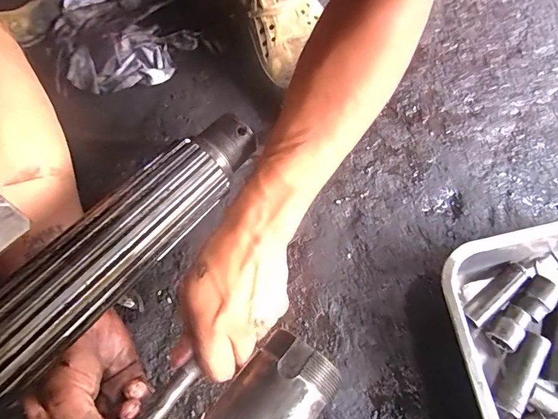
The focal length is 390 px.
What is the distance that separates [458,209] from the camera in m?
0.430

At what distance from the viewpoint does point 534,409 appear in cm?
33.8

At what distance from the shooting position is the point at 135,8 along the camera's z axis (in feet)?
1.912

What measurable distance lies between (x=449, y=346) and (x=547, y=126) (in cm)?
29.5

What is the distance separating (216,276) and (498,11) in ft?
1.705

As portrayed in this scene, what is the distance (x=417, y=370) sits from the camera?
1.237 feet

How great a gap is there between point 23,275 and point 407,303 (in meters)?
0.329

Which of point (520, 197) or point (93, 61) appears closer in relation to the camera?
point (520, 197)

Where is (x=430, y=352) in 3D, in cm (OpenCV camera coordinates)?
(15.4, 14.4, 37.9)

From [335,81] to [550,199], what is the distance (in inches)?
12.18

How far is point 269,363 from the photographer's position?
0.674 ft

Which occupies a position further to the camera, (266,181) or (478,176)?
(478,176)

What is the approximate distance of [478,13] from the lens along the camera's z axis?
1.691 ft

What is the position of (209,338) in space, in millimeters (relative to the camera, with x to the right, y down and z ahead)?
(-51, 97, 302)

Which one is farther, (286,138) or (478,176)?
(478,176)

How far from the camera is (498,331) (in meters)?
0.357

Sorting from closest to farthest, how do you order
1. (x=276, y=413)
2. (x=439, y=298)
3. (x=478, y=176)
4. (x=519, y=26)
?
(x=276, y=413)
(x=439, y=298)
(x=478, y=176)
(x=519, y=26)

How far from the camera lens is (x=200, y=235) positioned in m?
0.454

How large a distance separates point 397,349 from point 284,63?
342 millimetres

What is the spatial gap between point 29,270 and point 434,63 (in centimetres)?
48.9

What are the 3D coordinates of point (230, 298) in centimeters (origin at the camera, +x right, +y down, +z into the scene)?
(-3.6, 6.8, 30.6)

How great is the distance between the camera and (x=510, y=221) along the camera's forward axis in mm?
416

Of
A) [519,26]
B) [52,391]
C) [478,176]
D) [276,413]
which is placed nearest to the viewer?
[276,413]
